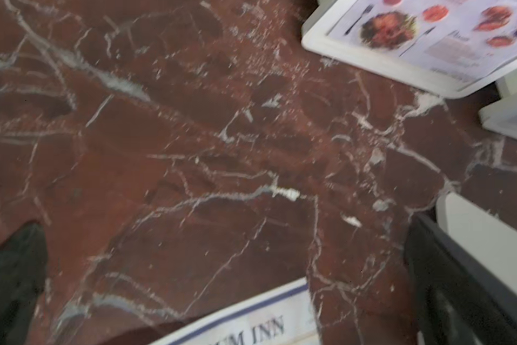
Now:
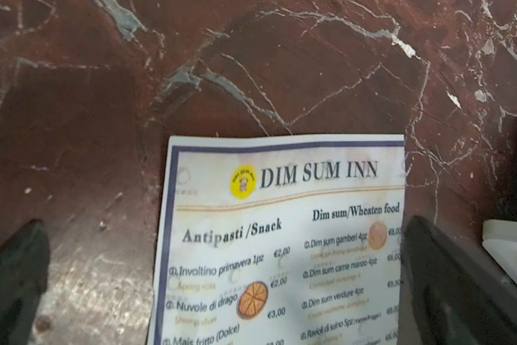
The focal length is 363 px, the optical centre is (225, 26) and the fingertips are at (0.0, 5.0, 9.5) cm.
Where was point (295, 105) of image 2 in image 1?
[185, 294]
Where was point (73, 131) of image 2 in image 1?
out of view
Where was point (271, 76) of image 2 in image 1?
[157, 275]
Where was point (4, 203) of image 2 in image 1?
out of view
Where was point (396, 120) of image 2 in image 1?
[294, 266]
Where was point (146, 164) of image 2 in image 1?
out of view
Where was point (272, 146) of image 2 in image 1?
out of view
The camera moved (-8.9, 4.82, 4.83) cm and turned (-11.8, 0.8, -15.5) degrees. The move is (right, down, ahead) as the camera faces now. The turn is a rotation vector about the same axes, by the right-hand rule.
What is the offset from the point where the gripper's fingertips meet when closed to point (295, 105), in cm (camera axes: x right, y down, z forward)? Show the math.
Match in image 1: (185, 294)
Lens distortion: small
With the camera's turn undone = (185, 294) rotated by (11.8, -0.8, 15.5) degrees = (131, 176)
Disparity in x = 131 - 295 = -164 px
Pixels from centre = 131 - 225 = -94 px
Depth = (focal length * move right - pixels from centre * move ahead) / disparity = (363 * (-8.9) - (-94) * 4.83) / (-164) = (-3230.7 - (-454.02)) / (-164) = -2776.68 / (-164) = 16.9 cm
Right of the camera: about 3.3 cm
Down from the camera: about 3.5 cm
Offset = (right, down, depth) - fingertips = (3.3, 3.5, 16.9) - (0.0, 5.0, 9.5) = (3.3, -1.5, 7.4) cm
If I closed now, would that point be between the fingertips? no
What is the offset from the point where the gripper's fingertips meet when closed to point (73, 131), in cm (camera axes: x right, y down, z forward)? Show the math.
Match in image 1: out of view, so can't triangulate
Depth by eye: about 13.2 cm
Right of the camera: about -5.5 cm
Down from the camera: about 3.6 cm
Offset = (right, down, depth) - fingertips = (-5.5, 3.6, 13.2) - (0.0, 5.0, 9.5) = (-5.5, -1.4, 3.7) cm
If I closed now, would that point be between the fingertips? no
